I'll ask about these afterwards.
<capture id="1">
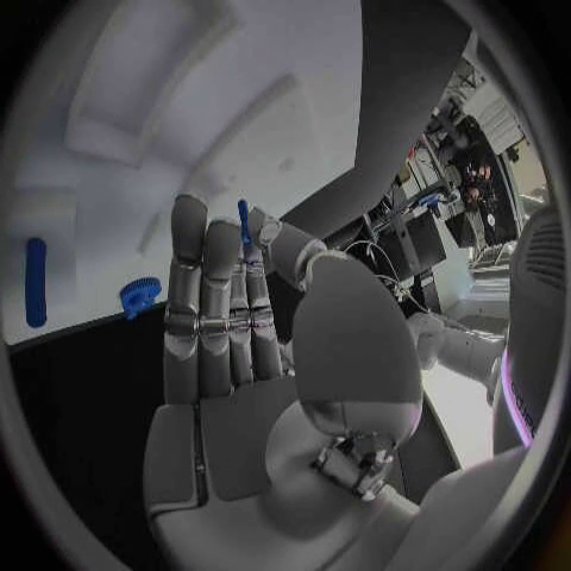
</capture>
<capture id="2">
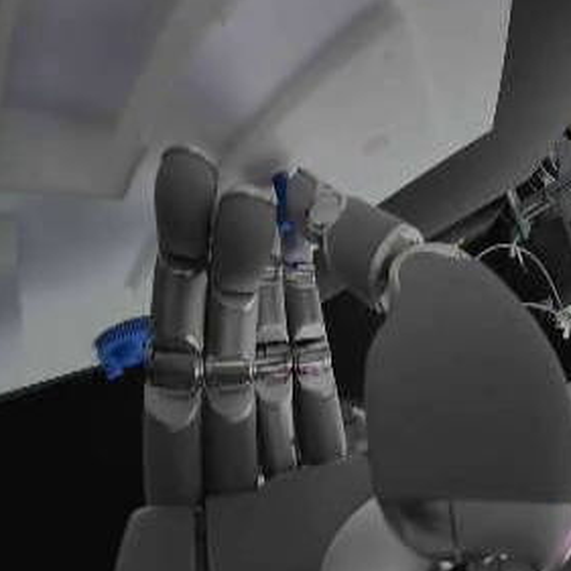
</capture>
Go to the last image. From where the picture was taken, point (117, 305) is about 17.3 centimetres away.
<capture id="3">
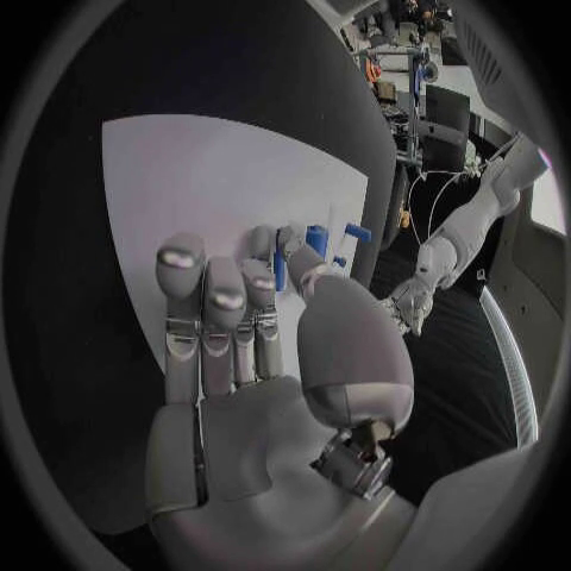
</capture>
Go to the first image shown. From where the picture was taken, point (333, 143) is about 13.1 centimetres away.
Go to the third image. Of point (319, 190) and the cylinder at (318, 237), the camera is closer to the cylinder at (318, 237).
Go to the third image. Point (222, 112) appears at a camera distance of 7.8 centimetres.
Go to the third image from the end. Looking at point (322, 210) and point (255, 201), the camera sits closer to point (255, 201).
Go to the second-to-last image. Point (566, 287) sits 70.1 centimetres from the camera.
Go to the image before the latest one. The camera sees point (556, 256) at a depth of 72.4 centimetres.
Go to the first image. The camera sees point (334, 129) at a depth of 11.5 centimetres.
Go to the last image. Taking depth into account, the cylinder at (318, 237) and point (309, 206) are 4.0 centimetres apart.
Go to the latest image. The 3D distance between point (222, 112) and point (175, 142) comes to 3.6 centimetres.
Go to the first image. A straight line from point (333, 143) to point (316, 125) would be 3.8 centimetres long.
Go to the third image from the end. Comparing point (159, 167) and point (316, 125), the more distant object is point (316, 125).
